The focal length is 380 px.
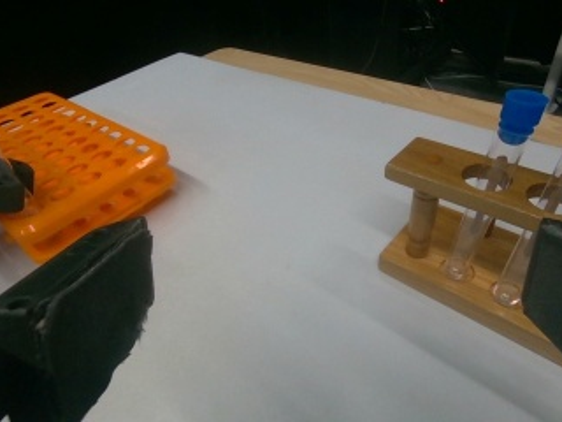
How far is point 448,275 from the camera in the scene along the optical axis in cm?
22.2

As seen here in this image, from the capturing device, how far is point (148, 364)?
22.4 centimetres

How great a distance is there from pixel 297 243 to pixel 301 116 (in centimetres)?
19.6

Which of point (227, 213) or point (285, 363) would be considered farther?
point (227, 213)

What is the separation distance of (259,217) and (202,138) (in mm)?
157

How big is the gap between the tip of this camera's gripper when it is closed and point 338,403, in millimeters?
123

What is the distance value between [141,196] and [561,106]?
178.8 centimetres

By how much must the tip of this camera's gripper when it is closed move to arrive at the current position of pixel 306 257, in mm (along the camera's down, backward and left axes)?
(26, -158, -4)

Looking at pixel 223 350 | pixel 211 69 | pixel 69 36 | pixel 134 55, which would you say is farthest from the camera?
pixel 134 55

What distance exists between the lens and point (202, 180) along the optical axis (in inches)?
14.19

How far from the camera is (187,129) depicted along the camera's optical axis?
44.2cm

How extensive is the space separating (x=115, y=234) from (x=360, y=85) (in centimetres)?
49.8

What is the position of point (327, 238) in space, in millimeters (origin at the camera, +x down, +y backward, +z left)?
(20, -281, -35)

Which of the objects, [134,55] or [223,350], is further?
[134,55]

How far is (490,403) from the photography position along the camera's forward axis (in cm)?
18.1

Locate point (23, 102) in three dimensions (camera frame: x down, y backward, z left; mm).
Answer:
(-121, -437, 287)

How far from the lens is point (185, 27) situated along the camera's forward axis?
1393 mm

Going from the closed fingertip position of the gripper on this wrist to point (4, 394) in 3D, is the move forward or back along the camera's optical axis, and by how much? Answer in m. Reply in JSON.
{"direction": "back", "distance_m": 0.055}

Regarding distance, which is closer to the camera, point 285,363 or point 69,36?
point 285,363

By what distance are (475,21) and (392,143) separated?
1.690 meters

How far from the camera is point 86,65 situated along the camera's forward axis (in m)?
1.160

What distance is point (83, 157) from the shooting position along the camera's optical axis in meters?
0.321

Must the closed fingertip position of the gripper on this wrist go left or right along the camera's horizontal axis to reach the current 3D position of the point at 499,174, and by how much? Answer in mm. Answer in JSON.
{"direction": "right", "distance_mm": 89}

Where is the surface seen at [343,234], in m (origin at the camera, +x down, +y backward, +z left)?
(0.018, -0.281, -0.046)

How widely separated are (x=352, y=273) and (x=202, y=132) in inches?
10.19

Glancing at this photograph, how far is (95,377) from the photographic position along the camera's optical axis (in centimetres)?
6.6

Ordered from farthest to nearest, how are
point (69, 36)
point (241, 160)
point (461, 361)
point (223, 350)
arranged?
1. point (69, 36)
2. point (241, 160)
3. point (223, 350)
4. point (461, 361)
